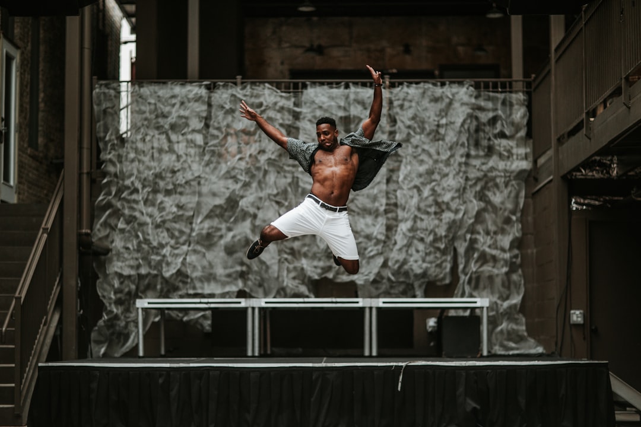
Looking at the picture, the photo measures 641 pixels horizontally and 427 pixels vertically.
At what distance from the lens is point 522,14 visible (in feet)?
27.4

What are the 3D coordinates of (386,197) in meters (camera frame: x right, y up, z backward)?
(0.88, 0.21, -11.91)

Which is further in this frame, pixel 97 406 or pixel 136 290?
pixel 136 290

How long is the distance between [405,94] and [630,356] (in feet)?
14.6

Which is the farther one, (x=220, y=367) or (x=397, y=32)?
(x=397, y=32)

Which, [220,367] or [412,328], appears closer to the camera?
[220,367]

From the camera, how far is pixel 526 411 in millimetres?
7793

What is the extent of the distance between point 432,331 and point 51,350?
4947 millimetres

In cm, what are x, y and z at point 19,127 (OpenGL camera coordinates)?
(-441, 127, -1319)

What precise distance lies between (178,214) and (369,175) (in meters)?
4.67

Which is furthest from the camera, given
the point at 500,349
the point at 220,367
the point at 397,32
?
the point at 397,32

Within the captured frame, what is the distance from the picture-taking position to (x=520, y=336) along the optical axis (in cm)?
1166

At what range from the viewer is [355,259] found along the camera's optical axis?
7723mm

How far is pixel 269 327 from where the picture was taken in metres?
12.8

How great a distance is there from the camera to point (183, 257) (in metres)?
11.8

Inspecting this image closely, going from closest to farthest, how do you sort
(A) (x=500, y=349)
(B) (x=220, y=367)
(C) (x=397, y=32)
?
1. (B) (x=220, y=367)
2. (A) (x=500, y=349)
3. (C) (x=397, y=32)

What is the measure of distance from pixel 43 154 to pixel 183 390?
7.55 meters

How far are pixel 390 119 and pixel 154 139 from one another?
317 cm

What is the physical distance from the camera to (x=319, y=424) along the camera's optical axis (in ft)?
25.7

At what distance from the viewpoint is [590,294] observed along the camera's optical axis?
36.3 ft

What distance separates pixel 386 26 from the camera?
15680mm

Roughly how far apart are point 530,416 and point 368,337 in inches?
129

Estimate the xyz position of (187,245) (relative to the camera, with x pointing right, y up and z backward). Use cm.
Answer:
(-176, -42, -1185)
